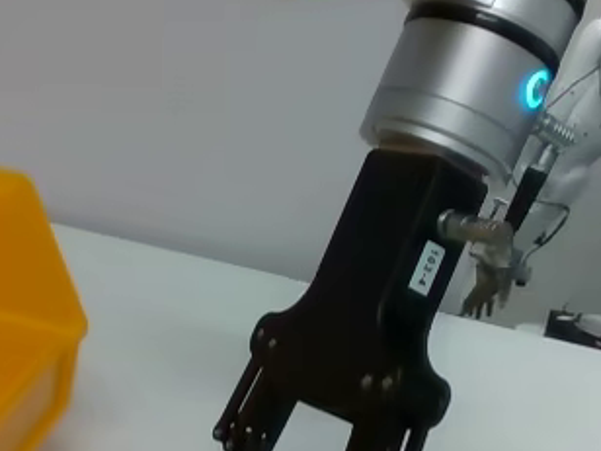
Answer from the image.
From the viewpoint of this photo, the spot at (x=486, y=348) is 29.5 in away.
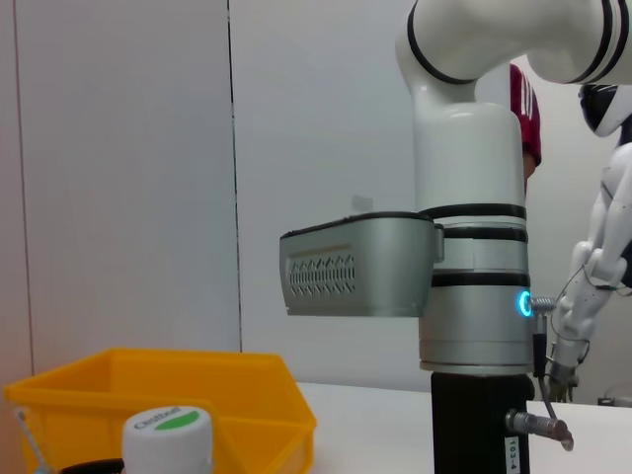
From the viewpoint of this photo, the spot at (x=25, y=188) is 21.7 in away.
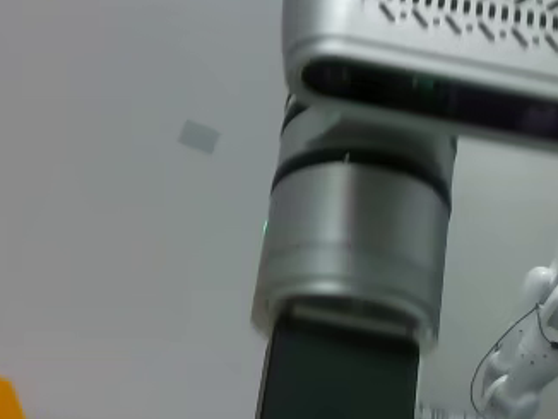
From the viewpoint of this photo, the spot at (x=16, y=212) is 33.6 in away.
